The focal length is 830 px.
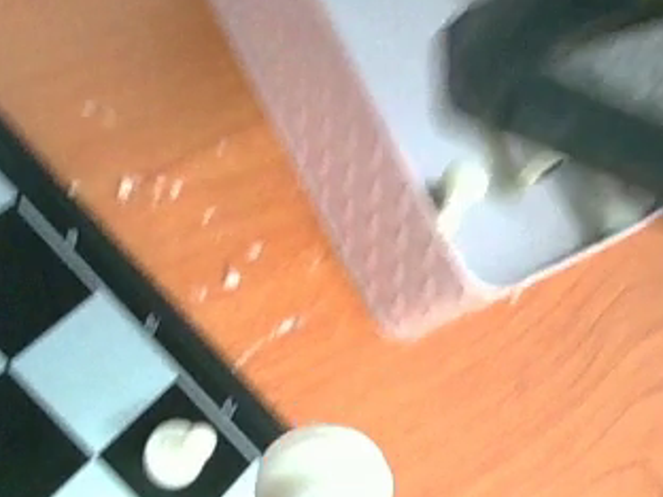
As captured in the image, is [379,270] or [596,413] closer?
[379,270]

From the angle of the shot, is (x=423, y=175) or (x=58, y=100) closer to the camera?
(x=58, y=100)

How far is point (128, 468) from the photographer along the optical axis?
8.24 inches

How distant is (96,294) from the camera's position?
0.223m

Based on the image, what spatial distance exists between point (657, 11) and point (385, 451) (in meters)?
0.179

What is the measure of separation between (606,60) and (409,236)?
15.6cm

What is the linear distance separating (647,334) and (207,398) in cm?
20.9

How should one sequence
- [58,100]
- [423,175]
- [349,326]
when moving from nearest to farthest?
[58,100] < [349,326] < [423,175]

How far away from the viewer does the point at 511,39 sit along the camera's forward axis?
12.2cm

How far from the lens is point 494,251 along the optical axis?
319 millimetres

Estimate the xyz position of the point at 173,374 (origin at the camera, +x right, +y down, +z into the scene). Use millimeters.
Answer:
(-43, 35, 225)

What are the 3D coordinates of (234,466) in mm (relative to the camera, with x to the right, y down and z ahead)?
(-26, 60, 224)

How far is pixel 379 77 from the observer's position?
0.322 metres

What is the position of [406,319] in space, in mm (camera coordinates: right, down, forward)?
(25, 23, 271)

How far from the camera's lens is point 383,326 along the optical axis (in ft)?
0.925

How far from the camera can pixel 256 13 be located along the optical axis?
0.280 meters

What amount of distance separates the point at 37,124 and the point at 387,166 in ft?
0.346

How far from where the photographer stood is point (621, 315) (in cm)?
34.7

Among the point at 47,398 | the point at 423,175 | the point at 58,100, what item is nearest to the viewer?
the point at 47,398

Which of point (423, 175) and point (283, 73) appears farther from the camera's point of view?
point (423, 175)

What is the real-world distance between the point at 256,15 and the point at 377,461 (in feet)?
0.701

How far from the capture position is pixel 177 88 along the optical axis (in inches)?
10.96

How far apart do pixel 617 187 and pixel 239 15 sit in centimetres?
19.5
